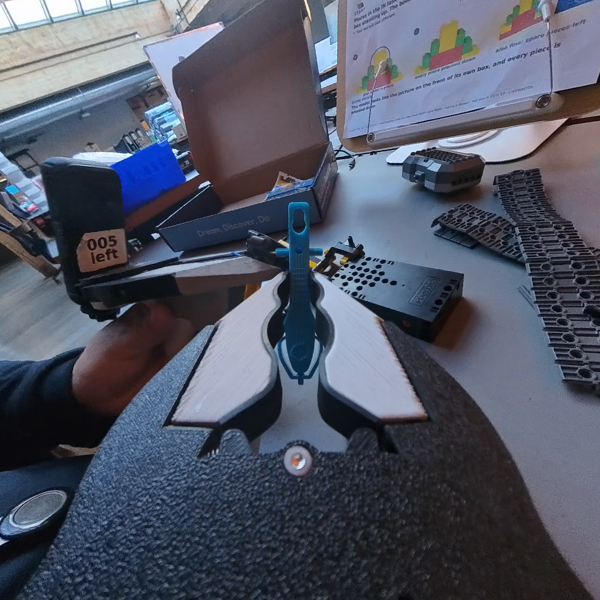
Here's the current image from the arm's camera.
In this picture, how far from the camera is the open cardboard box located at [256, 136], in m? 0.569
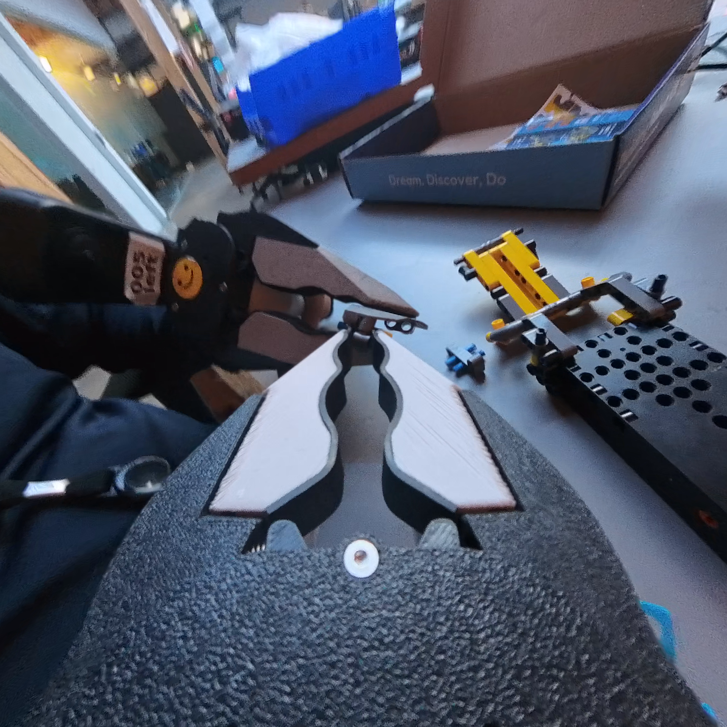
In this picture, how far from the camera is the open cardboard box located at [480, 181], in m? 0.309
